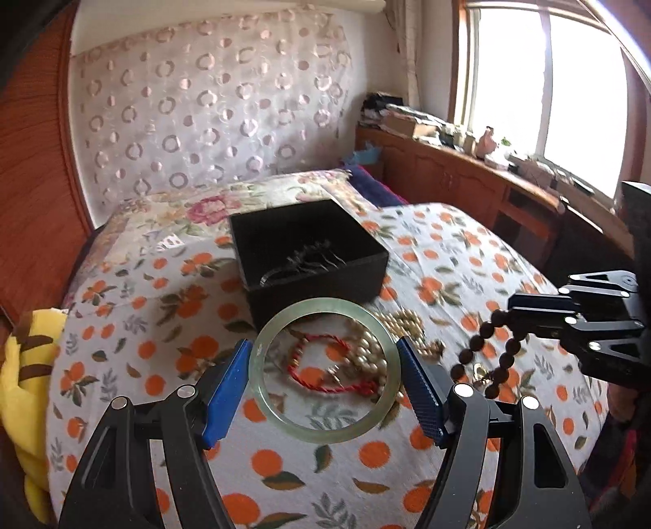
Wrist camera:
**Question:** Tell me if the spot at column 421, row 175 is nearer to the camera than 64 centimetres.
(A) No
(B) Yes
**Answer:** A

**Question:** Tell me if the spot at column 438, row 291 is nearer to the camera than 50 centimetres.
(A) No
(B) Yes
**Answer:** B

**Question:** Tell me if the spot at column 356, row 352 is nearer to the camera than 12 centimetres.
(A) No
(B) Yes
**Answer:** A

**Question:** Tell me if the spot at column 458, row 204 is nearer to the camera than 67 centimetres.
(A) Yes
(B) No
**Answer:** B

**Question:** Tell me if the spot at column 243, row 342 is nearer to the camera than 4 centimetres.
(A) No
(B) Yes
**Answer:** A

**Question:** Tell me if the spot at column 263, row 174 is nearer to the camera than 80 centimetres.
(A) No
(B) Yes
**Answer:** A

